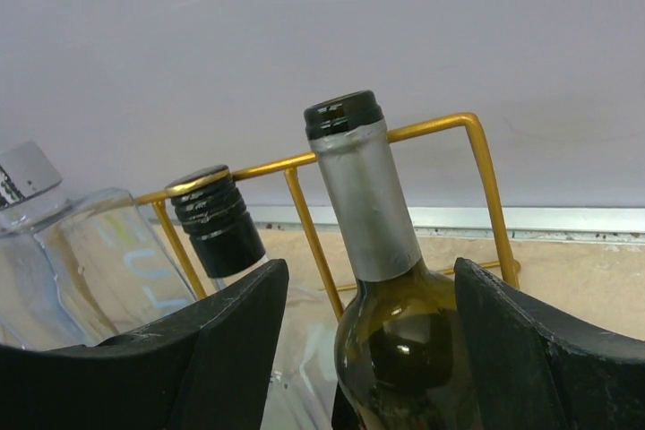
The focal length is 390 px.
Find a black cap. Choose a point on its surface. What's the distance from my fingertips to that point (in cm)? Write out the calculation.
Where the fingertips would meet: pixel (367, 289), depth ≈ 14.8 cm
Black cap: pixel (349, 111), depth ≈ 13.3 cm
Ahead = object depth - fingertip depth = 13.3 - 14.8 = -1.5 cm
Right of the fingertips ≈ -0.6 cm
Down from the fingertips ≈ -6.3 cm
Straight-line distance = sqrt(ahead^2 + right^2 + down^2) = sqrt((-1.5)^2 + (-0.6)^2 + (-6.3)^2) = 6.5 cm
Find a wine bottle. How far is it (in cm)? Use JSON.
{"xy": [402, 367], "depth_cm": 14.5}
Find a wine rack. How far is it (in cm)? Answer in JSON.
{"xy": [466, 120], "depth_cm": 14.3}
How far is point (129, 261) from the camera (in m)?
0.190
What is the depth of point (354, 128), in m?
0.133
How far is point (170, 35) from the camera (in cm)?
24.2
